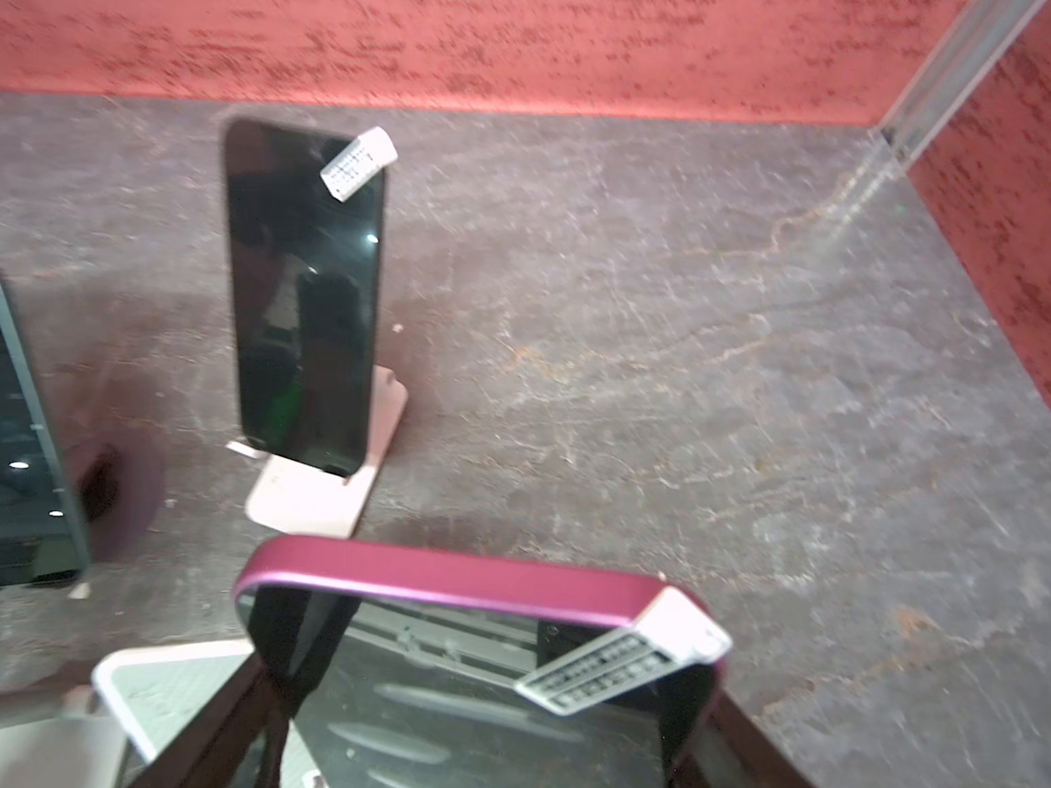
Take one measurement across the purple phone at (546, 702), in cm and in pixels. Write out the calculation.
Real size ≈ 7.0 cm
Opposite edges: (268, 671), (701, 720)
Size in the image = √((701 - 268)² + (720 - 671)²) = 436 px
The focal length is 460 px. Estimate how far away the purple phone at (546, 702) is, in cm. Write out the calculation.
Depth = focal length × real size / size in the image = 460 × 7.0 / 436 = 7.4 cm
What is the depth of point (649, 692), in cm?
6.6
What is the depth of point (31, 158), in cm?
45.9
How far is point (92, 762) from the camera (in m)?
0.217
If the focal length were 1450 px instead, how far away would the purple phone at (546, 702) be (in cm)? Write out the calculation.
Depth = focal length × real size / size in the image = 1450 × 7.0 / 436 = 23.3 cm
